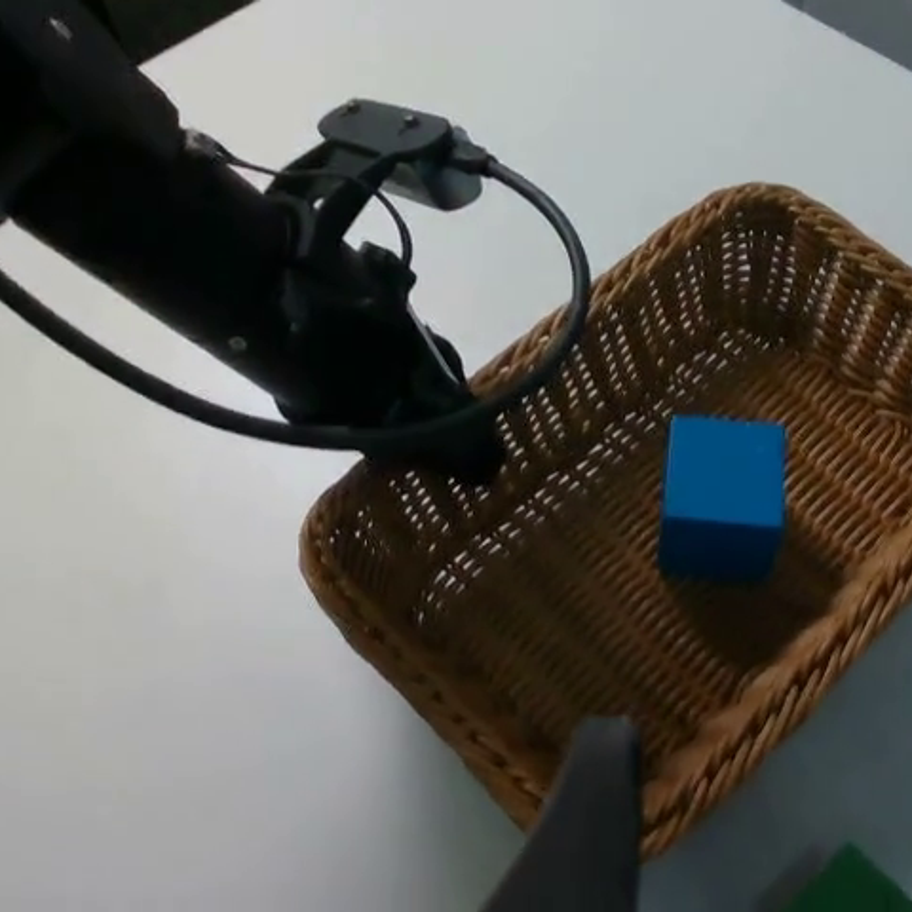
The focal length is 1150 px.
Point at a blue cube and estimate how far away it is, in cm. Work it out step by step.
Location: (726, 494)
Edges: (719, 582), (726, 419)
Size in the image = √((726 − 719)² + (582 − 419)²) = 163 px
Physical size ≈ 7.3 cm
Depth = focal length × physical size ÷ size in the image = 1150 × 7.3 ÷ 163 = 51.5 cm
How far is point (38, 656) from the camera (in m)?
0.528
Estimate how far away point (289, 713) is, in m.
0.507
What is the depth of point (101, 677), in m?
0.521
